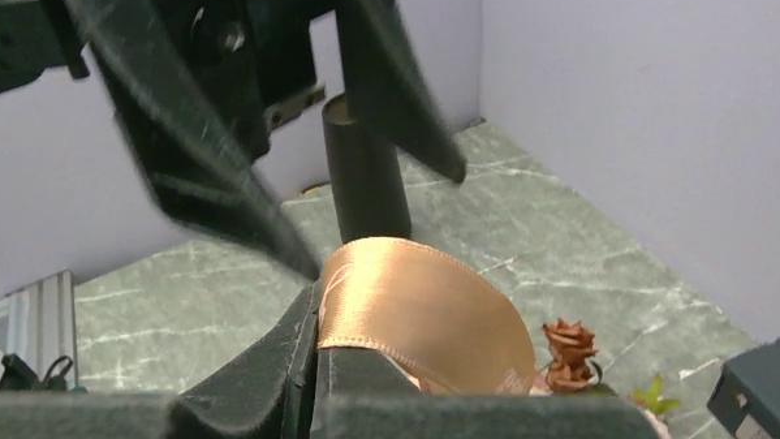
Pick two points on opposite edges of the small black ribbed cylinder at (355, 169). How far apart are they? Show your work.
Real size ≈ 8.2 cm
Edge pixels: (331, 174), (398, 162)
Apparent size = √((398 − 331)² + (174 − 162)²) = 68 px
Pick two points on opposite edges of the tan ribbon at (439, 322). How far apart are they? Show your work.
Real size ≈ 5.0 cm
Edge pixels: (323, 276), (535, 361)
Apparent size = √((535 − 323)² + (361 − 276)²) = 228 px
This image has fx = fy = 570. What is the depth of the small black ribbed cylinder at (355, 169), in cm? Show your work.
Depth = focal length × real size / apparent size = 570 × 8.2 / 68 = 68.7 cm
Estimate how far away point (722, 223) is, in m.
0.581
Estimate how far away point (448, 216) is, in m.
0.798
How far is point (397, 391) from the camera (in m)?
0.080
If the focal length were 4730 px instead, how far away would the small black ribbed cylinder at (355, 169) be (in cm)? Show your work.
Depth = focal length × real size / apparent size = 4730 × 8.2 / 68 = 570.4 cm
